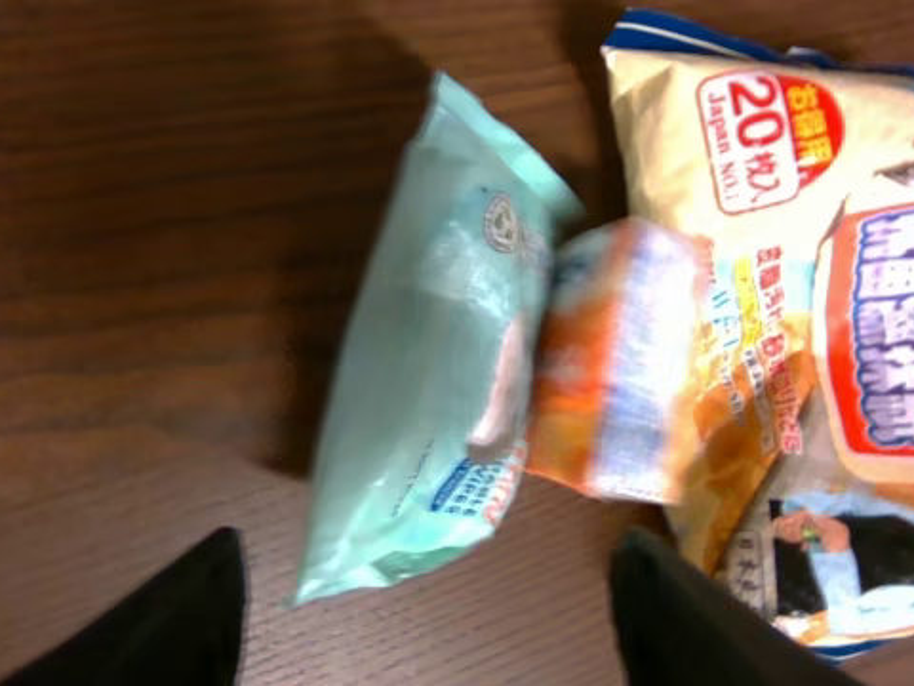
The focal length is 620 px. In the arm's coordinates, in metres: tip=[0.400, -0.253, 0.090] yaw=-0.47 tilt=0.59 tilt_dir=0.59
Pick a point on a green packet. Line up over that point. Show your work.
Green packet: at (421, 446)
Going straight down, the gripper lands at: (349, 499)
Offset right in the picture ≈ 0.017 m
Offset up in the picture ≈ 0.012 m
Picture right, in the arm's axes = (cos(yaw), sin(yaw)) = (cos(-0.47), sin(-0.47)) = (0.892, -0.453)
Picture up, in the arm's axes = (-sin(yaw), cos(yaw)) = (0.453, 0.892)
Move = offset right × picture right + offset up × picture up = 0.017 × (0.892, -0.453) + 0.012 × (0.453, 0.892) = (0.021, 0.003) m
Goal = tip + move = (0.400, -0.253) + (0.021, 0.003) = (0.421, -0.250) m
Length of the move = √(0.021² + 0.003²) = 0.021 m
Lined up before moving (within 0.02 m)? 0.021 ≥ 0.02, so no
